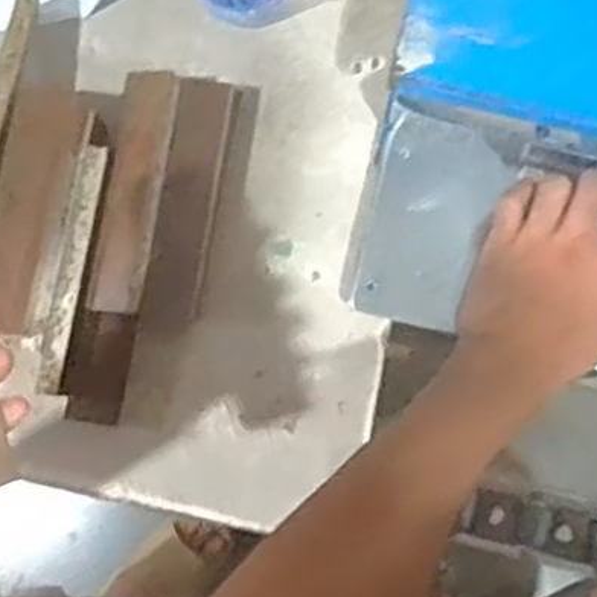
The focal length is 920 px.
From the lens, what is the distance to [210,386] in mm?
666

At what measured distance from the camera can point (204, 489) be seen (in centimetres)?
66.9

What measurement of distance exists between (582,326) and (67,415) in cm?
35.4

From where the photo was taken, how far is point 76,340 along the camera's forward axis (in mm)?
650

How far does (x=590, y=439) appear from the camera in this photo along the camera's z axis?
1.55 m

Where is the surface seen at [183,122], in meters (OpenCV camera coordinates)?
(-0.082, -0.126, 0.654)

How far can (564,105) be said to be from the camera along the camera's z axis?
0.57 metres

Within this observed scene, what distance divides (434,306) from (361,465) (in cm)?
16.9

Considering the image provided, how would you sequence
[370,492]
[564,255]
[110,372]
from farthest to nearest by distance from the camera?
[110,372]
[564,255]
[370,492]

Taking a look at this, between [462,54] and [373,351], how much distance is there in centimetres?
22.0

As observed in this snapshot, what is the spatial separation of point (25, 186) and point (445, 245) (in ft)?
0.97

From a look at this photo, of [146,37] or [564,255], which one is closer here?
[564,255]

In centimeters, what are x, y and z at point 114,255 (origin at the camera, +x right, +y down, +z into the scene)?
(-12.8, -3.1, 65.1)

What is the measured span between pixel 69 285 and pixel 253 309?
0.422 ft

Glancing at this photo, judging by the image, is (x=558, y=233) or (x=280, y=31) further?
(x=280, y=31)

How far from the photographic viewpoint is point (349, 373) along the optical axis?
0.67 meters

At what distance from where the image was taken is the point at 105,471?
0.67 m

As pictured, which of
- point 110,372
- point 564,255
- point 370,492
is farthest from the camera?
point 110,372

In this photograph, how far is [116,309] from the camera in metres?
0.65

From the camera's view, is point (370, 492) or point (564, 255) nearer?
point (370, 492)

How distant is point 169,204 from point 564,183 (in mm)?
270

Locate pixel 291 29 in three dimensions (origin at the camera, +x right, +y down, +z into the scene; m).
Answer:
(-0.006, -0.210, 0.702)

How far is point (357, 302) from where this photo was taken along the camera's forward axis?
25.74 inches
